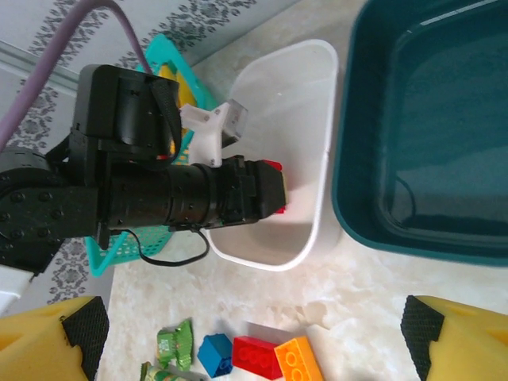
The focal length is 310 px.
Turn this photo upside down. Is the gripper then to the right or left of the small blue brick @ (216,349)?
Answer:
left
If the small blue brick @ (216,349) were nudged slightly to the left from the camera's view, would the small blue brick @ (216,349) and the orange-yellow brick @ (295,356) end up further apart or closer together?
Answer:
further apart
